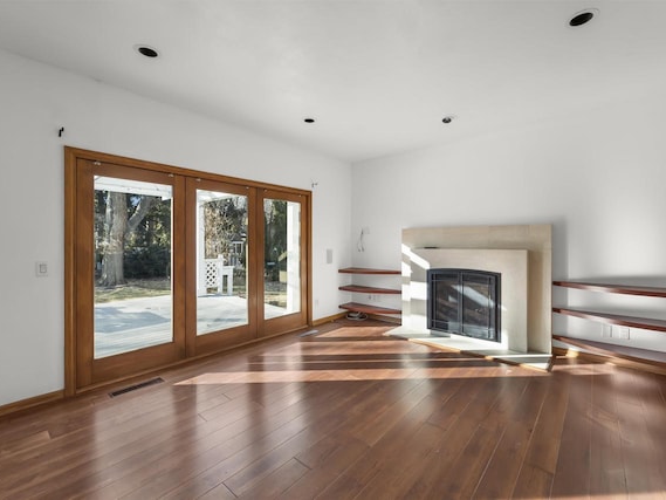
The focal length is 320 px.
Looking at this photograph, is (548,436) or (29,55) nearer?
(548,436)

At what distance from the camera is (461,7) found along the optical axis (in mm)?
1935

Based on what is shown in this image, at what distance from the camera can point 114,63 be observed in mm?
2680

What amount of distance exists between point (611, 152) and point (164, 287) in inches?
196

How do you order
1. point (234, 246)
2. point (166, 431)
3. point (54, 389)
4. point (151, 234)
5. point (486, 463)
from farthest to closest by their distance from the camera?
point (234, 246) → point (151, 234) → point (54, 389) → point (166, 431) → point (486, 463)

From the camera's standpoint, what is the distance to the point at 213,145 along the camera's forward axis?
3842 mm

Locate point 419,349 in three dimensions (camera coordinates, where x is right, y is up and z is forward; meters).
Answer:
(1.07, -1.21, 3.91)

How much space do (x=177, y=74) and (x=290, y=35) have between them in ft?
3.86

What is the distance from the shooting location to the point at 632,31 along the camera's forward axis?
210cm

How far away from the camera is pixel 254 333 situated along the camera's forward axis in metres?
4.33

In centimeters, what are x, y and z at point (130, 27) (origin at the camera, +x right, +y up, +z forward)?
(-134, 148, 222)

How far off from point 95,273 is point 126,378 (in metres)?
1.04

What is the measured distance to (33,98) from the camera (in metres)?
2.68

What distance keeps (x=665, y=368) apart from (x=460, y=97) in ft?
10.6

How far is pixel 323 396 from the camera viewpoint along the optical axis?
2.75 meters

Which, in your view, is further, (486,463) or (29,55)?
(29,55)

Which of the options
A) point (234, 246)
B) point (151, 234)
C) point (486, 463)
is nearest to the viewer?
point (486, 463)

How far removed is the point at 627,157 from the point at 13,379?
5877 mm

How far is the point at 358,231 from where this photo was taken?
570 centimetres

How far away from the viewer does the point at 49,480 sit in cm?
185

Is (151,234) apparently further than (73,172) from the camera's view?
Yes

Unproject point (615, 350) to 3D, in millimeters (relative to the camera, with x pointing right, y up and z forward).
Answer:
(2856, -1017, 3139)

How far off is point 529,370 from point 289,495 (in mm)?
2700
